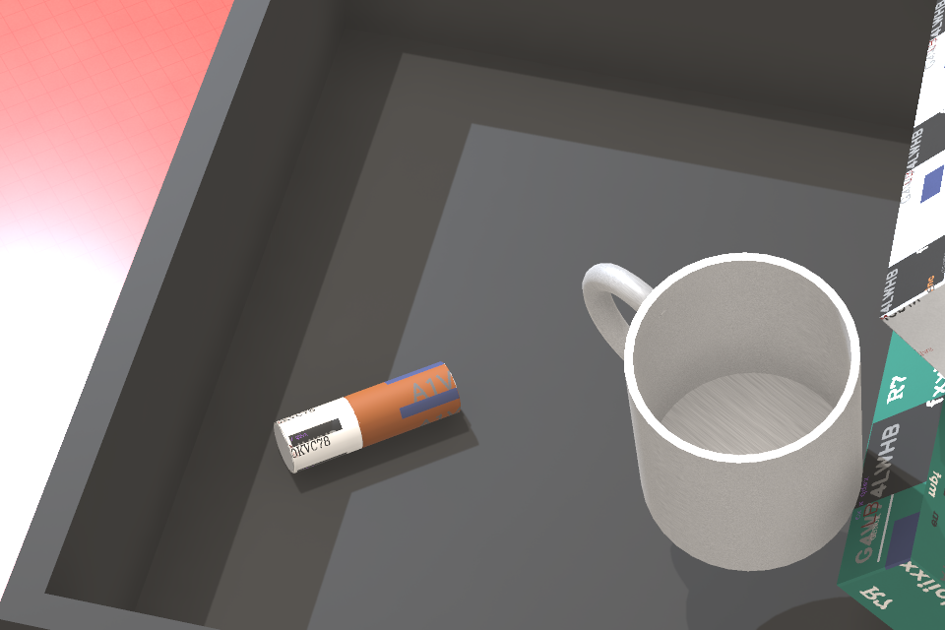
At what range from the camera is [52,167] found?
4.899 ft

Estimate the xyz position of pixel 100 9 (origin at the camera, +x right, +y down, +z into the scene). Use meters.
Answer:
(-0.159, -0.130, 1.547)

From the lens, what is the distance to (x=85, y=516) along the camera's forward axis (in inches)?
49.47

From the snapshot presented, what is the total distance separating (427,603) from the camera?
4.454 ft

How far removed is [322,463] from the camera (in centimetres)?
139.7

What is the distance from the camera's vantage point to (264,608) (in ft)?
4.45

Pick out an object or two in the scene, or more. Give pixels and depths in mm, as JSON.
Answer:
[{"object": "mug", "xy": [739, 393], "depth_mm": 1334}]

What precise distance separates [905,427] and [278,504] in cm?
24.3

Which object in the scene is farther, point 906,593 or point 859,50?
point 859,50

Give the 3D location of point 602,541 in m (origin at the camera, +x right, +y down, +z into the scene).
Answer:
(0.049, 0.086, 1.374)

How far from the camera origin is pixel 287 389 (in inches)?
55.87

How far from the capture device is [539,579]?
1.36 metres

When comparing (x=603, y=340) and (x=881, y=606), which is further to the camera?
(x=603, y=340)

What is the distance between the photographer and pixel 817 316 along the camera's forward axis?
1274 millimetres

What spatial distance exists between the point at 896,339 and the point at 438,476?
183 mm

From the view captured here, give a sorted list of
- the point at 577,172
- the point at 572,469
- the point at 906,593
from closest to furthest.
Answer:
the point at 906,593, the point at 572,469, the point at 577,172

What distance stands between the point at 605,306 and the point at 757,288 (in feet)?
0.20

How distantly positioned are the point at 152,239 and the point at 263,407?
12.2cm
